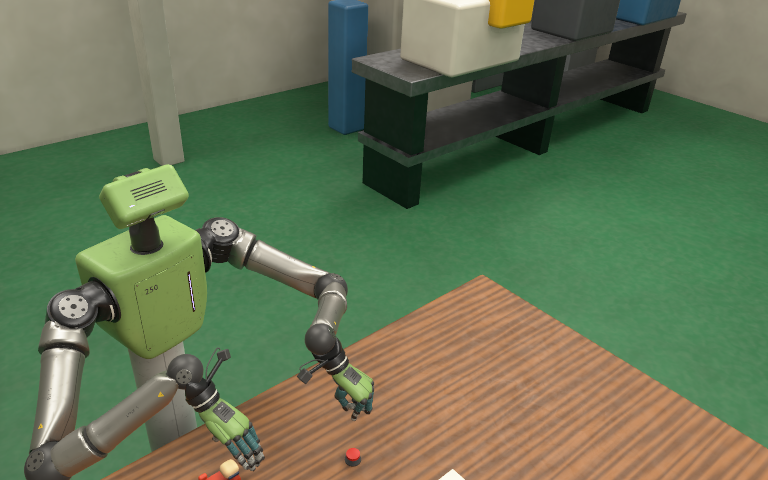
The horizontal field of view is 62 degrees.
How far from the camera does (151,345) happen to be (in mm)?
1658

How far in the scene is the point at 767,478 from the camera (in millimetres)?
1675

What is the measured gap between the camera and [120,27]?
5150mm

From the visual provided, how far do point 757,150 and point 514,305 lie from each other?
4.651 metres

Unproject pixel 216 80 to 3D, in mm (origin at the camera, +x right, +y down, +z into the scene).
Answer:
(-1567, -1492, 5926)

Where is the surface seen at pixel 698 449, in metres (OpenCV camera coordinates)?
(0.867, 0.578, 1.746)

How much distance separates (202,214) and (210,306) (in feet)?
3.387

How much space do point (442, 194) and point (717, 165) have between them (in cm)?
251.9

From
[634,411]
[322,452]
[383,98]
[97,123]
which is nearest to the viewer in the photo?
[322,452]

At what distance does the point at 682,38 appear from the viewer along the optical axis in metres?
6.683

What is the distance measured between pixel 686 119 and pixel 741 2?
120.9 centimetres

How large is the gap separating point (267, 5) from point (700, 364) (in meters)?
4.757

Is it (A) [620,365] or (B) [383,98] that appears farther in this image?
(B) [383,98]

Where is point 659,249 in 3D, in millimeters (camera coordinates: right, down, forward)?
(1837, 63, 4224)

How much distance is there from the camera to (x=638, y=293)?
379.3cm

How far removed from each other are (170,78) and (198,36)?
1178 mm

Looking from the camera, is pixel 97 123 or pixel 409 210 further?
pixel 97 123

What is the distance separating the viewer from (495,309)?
2.230m

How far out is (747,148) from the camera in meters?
5.756

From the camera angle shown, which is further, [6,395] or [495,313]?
[6,395]

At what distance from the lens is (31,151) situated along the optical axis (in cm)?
504.3

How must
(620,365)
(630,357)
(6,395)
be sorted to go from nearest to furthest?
1. (620,365)
2. (6,395)
3. (630,357)

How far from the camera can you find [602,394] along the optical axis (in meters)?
1.906
